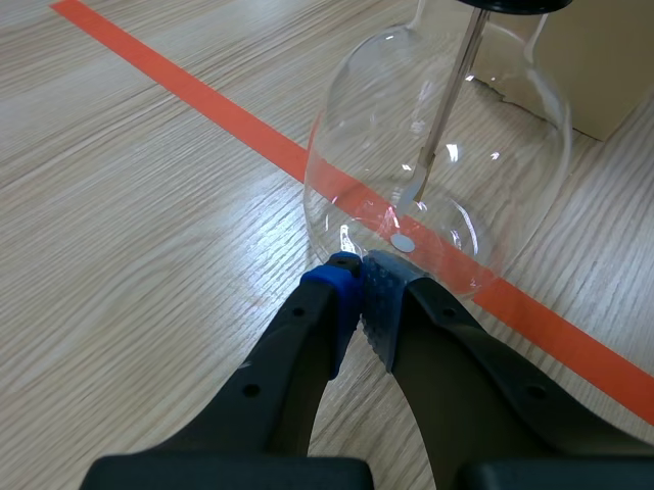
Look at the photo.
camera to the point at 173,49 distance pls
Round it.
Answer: 27 centimetres
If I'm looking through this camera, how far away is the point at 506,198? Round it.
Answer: 22 centimetres
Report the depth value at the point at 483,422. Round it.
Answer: 7 centimetres
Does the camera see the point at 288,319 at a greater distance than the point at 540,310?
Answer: no
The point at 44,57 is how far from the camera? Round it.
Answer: 26 centimetres
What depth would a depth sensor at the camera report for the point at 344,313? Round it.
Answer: 11 centimetres
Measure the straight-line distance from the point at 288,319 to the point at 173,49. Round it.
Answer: 26 centimetres
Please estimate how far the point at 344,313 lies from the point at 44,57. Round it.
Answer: 28 centimetres
